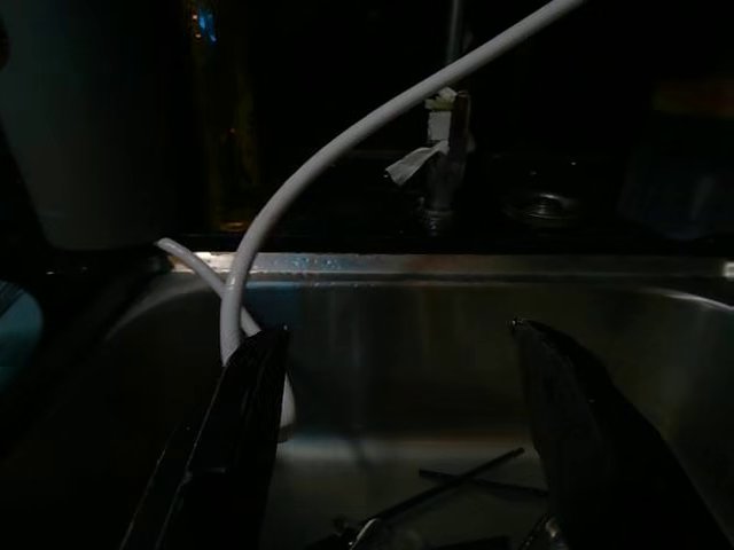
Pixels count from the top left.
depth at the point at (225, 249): 41 cm
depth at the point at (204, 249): 41 cm
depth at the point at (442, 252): 42 cm
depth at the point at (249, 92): 38 cm
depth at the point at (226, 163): 40 cm
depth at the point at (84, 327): 31 cm
